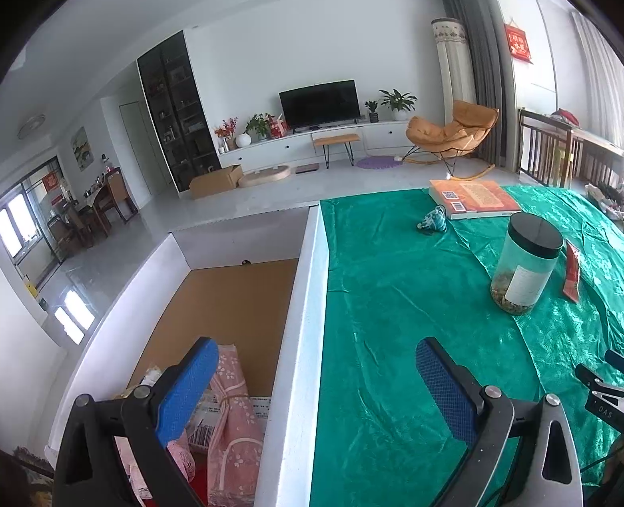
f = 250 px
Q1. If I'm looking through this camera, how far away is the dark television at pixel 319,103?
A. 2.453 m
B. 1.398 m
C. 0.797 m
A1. A

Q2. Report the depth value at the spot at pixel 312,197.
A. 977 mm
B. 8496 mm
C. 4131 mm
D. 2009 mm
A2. D

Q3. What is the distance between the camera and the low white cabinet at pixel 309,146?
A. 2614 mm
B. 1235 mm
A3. A

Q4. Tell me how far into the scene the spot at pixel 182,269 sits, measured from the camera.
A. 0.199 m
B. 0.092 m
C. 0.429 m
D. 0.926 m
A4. C

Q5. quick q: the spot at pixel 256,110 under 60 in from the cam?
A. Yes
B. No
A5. B

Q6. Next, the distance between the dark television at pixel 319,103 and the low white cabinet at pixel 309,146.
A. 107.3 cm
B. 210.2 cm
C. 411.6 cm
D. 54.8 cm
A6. D

